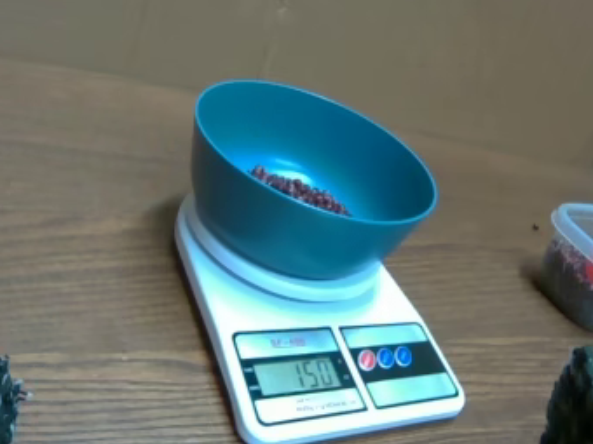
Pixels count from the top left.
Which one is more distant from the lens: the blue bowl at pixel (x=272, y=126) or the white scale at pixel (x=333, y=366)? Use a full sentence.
Of the blue bowl at pixel (x=272, y=126) and the white scale at pixel (x=333, y=366), the more remote from the camera is the blue bowl.
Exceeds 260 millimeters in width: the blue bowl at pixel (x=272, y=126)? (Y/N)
N
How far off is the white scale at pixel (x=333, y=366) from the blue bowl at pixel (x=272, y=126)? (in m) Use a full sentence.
distance from the blue bowl at pixel (x=272, y=126) to the white scale at pixel (x=333, y=366) is roughly 0.19 meters
